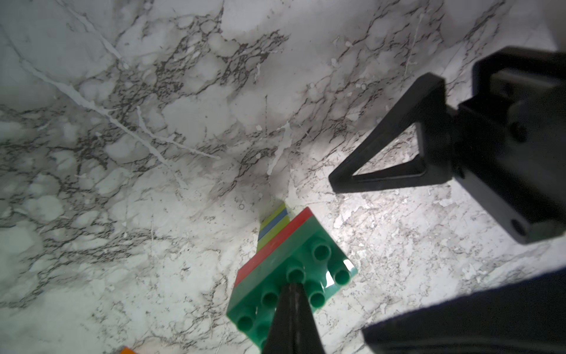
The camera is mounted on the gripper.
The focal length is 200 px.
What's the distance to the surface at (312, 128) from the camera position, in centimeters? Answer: 17.5 cm
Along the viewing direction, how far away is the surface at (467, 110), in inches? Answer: 4.0 in
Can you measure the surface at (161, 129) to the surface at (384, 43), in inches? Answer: 7.9 in
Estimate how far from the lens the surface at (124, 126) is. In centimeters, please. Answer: 16.2 cm
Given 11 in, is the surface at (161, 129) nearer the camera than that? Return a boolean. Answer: True
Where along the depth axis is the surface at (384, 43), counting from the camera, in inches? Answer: 6.6 in
